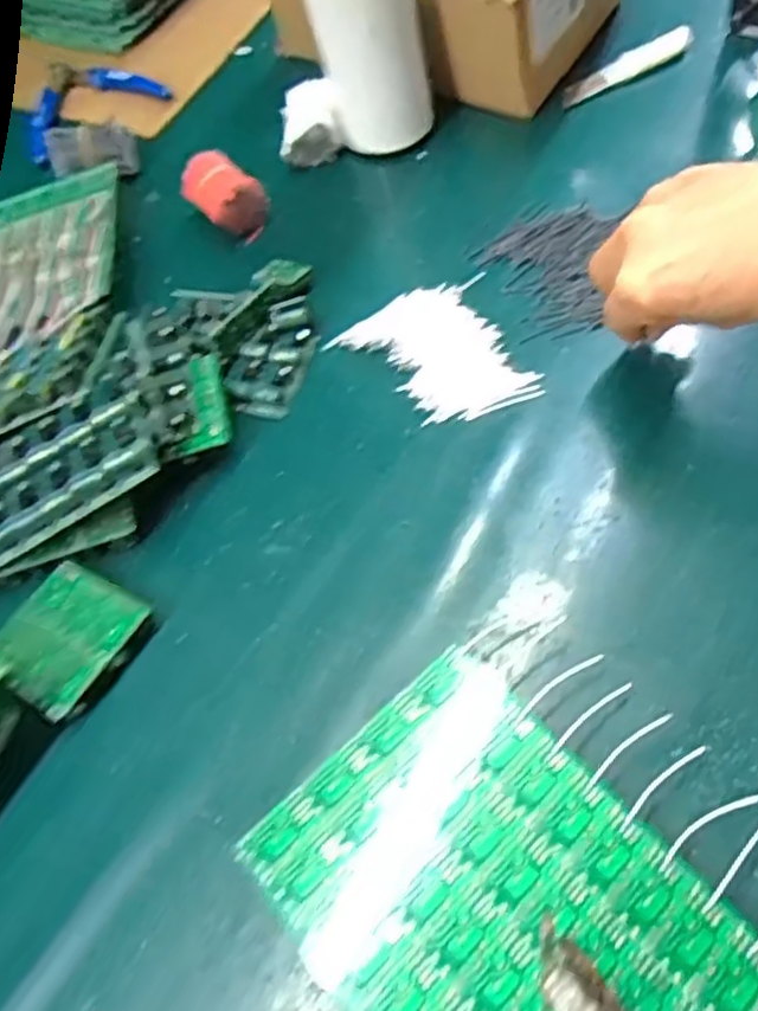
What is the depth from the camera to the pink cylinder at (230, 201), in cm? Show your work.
Opposite edges: (186, 163), (264, 225)
Actual size across the line of sight ~ 6.5 cm
Size in the image = sqrt((264 - 186)**2 + (225 - 163)**2) = 100 px
Focal length ~ 780 px
Depth = focal length * actual size / size in the image = 780 * 6.5 / 100 = 50.7 cm
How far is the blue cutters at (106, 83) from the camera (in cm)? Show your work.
Opposite edges: (34, 162), (170, 89)
Actual size across the line of sight ~ 11.6 cm
Size in the image = sqrt((170 - 34)**2 + (162 - 89)**2) = 154 px
Depth = focal length * actual size / size in the image = 780 * 11.6 / 154 = 58.8 cm
